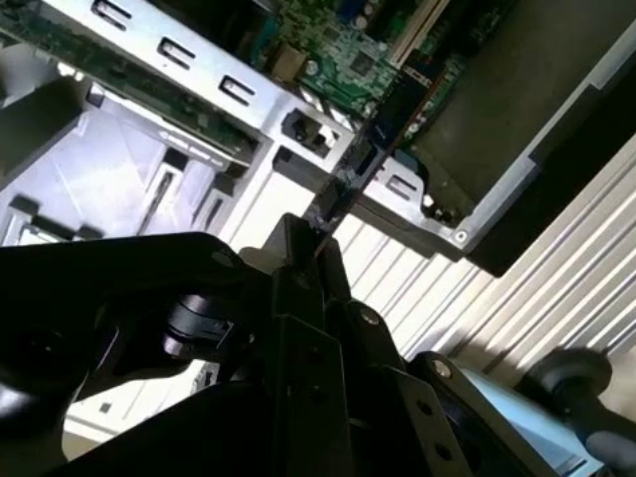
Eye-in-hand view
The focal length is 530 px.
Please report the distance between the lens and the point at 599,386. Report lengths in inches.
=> 18.8 in
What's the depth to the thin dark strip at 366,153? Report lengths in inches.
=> 5.6 in
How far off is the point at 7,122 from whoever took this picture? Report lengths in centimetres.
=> 26.3 cm
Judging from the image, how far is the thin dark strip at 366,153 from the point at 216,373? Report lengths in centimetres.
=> 6.9 cm
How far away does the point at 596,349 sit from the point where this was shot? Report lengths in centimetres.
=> 47.7 cm
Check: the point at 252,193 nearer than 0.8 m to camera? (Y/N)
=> Y
